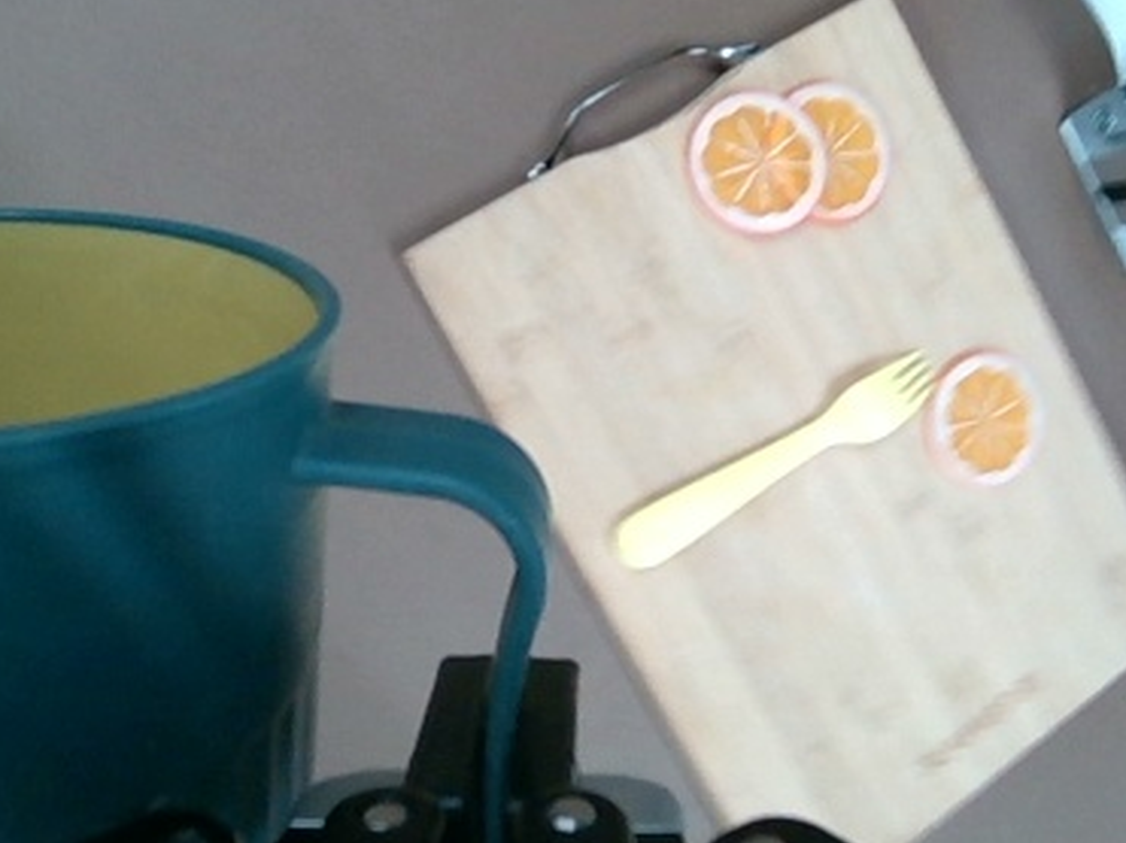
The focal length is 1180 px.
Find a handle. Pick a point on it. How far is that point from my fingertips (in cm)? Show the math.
Where the fingertips would meet: pixel (506, 772), depth ≈ 16.4 cm
Handle: pixel (675, 520), depth ≈ 47.0 cm
Forward = object depth - fingertip depth = 47.0 - 16.4 = 30.6 cm
Right of the fingertips ≈ 4.8 cm
Down from the fingertips ≈ 1.4 cm
Total distance = sqrt(forward^2 + right^2 + down^2) = sqrt(30.6^2 + 4.8^2 + 1.4^2) = 31.0 cm
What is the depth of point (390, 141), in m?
0.46
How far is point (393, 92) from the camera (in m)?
0.46
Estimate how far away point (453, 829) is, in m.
0.12
